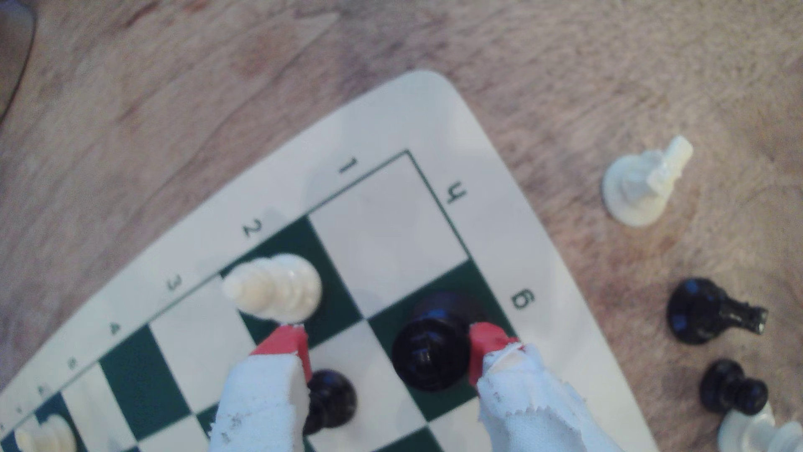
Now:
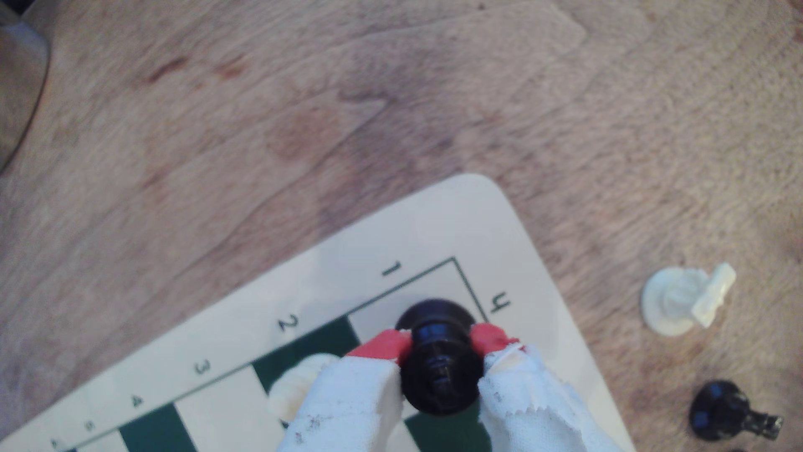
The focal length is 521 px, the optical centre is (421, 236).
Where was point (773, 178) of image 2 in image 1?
[736, 75]
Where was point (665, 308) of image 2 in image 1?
[625, 192]
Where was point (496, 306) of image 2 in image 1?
[452, 197]
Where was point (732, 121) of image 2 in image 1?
[689, 20]
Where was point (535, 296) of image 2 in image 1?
[491, 185]
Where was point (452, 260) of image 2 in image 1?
[406, 153]
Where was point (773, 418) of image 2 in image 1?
[756, 310]
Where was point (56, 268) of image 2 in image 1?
[42, 212]
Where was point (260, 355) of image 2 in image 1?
[227, 263]
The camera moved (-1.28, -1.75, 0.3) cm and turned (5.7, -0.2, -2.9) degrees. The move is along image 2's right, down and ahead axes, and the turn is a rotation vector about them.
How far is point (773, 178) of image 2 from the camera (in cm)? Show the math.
In image 1: (736, 75)
Lens distortion: too large to triangulate
Depth: about 15.3 cm
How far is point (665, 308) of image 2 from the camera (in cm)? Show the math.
In image 1: (625, 192)
Lens distortion: too large to triangulate
Depth: about 13.8 cm
